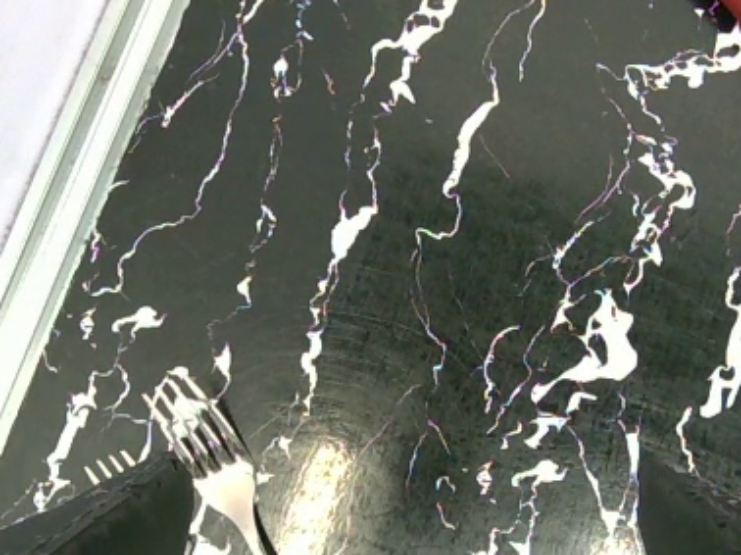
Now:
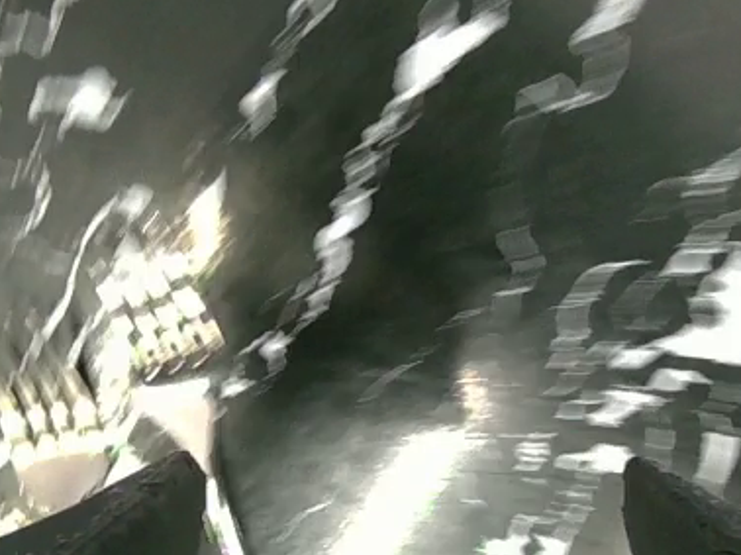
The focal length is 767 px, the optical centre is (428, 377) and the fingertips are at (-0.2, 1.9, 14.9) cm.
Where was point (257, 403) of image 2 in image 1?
[280, 486]
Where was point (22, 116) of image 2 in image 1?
[110, 329]
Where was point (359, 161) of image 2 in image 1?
[320, 304]
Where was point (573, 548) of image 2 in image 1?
[533, 548]
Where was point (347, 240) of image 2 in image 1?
[320, 358]
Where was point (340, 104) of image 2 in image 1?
[298, 273]
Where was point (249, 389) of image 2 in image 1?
[272, 478]
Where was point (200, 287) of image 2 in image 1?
[228, 414]
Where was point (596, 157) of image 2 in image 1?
[477, 261]
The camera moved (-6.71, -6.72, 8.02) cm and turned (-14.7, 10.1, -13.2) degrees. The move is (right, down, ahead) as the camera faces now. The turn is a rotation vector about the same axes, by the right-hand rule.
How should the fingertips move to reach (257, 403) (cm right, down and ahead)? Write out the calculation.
Same point in image 1: (280, 486)
Lens distortion: small
With the camera's turn undone = (280, 486) rotated by (14.7, -10.1, 13.2) degrees = (134, 235)
Disparity in y = 235 − 403 = -168 px
Pixels from centre = 235 − 377 = -142 px
Depth = (focal length × move down − pixels from centre × move ahead) / disparity = (767 × (-6.72) − (-142) × 8.02) / (-168) = (-5154.24 − (-1138.84)) / (-168) = -4015.4 / (-168) = 23.9 cm
Right of the camera = (x − centre x) × depth / focal length = (257 − 428) × 23.9 / 767 = -5.3 cm
Down from the camera = (y − centre y) × depth / focal length = (403 − 377) × 23.9 / 767 = 0.8 cm
From the fingertips = (right, down, depth) − fingertips = (-5.3, 0.8, 23.9) − (-0.2, 1.9, 14.9) = (-5.1, -1.1, 9.0) cm
If I closed now, would that point be between the fingertips? no
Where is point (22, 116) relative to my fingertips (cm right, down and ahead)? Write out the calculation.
Same point in image 1: (110, 329)
Lens distortion: small
With the camera's turn undone = (110, 329) rotated by (14.7, -10.1, 13.2) degrees = (-43, 6)
Disparity in y = 6 − 116 = -110 px
Pixels from centre = 6 − 377 = -371 px
Depth = (focal length × move down − pixels from centre × move ahead) / disparity = (767 × (-6.72) − (-371) × 8.02) / (-110) = (-5154.24 − (-2975.42)) / (-110) = -2178.82 / (-110) = 19.8 cm
Right of the camera ≈ -10.7 cm
Down from the camera ≈ -6.8 cm
From the fingertips = (right, down, depth) − fingertips = (-10.7, -6.8, 19.8) − (-0.2, 1.9, 14.9) = (-10.5, -8.7, 4.9) cm
If I closed now, would that point be between the fingertips? no
